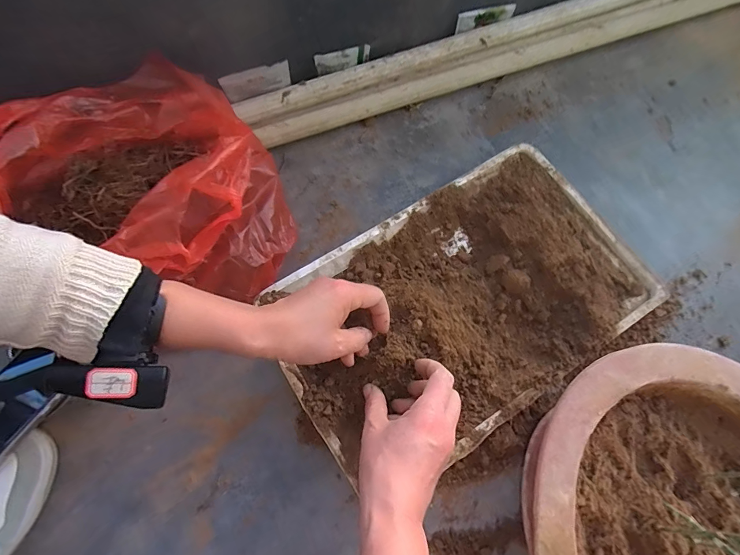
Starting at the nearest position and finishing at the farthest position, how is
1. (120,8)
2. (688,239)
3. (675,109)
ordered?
1. (120,8)
2. (688,239)
3. (675,109)

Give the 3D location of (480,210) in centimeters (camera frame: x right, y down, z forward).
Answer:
(13.1, -8.0, 45.6)

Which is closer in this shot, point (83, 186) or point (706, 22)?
point (83, 186)

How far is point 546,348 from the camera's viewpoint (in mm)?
410

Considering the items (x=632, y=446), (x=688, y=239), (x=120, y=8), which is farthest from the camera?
(x=688, y=239)

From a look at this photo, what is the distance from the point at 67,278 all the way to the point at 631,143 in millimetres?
634

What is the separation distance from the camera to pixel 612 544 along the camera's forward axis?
0.276m

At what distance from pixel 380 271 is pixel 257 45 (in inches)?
11.31

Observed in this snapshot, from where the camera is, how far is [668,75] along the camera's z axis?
0.554 metres

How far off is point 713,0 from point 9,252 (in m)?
0.889

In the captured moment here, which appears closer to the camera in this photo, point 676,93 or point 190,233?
point 190,233

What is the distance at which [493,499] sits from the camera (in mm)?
387

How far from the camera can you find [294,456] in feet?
1.289

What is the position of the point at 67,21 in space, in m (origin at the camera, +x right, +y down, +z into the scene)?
(-0.268, -0.227, 0.340)

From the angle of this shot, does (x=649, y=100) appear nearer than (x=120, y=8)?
No

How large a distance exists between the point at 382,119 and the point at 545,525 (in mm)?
478

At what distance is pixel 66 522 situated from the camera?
367 mm

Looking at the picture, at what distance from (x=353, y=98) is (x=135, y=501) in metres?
0.510

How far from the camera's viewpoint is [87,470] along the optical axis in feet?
1.253

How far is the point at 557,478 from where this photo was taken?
0.272 m

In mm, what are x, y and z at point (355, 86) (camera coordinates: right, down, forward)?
(-18, -241, 486)

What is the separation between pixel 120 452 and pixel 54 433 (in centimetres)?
6.9

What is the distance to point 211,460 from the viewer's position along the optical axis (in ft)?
1.281
